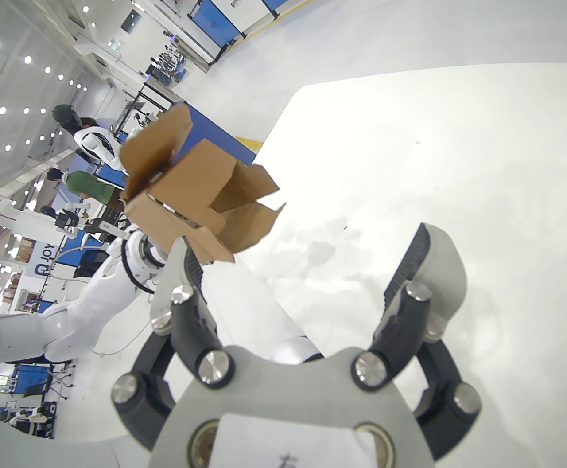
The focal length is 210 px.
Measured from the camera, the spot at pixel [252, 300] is 149 cm away.
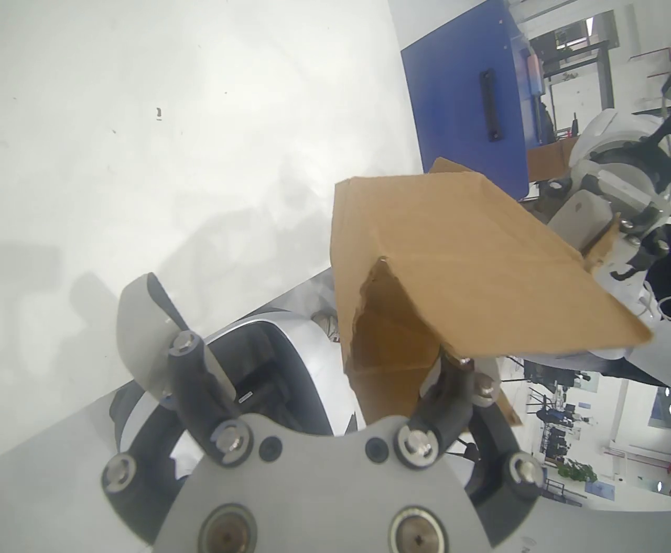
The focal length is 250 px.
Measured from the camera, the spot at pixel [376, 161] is 45 cm away.
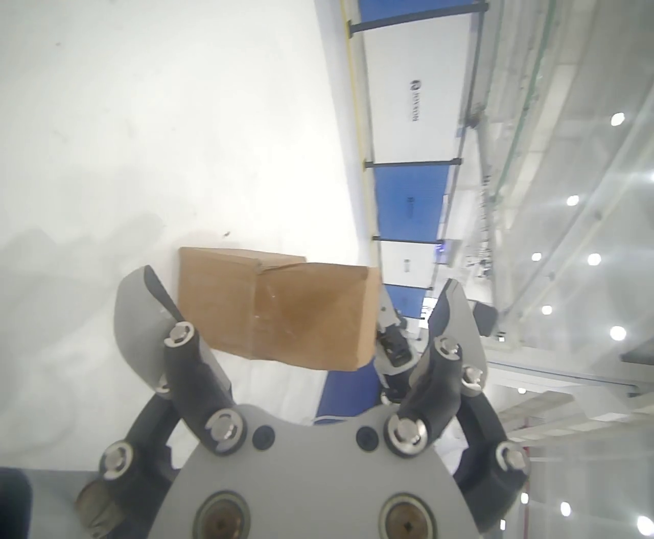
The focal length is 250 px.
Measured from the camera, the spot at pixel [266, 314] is 17 cm away.
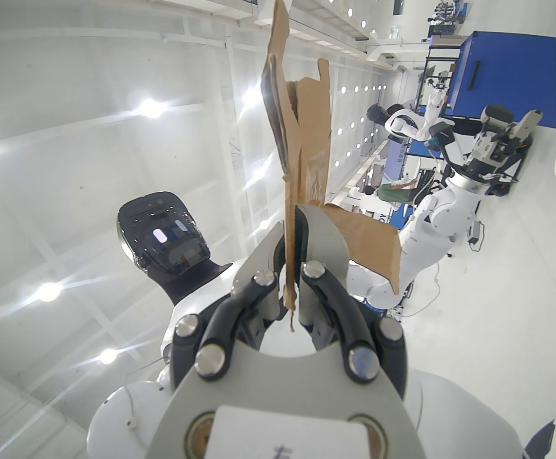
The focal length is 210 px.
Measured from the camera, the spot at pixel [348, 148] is 729 cm away.
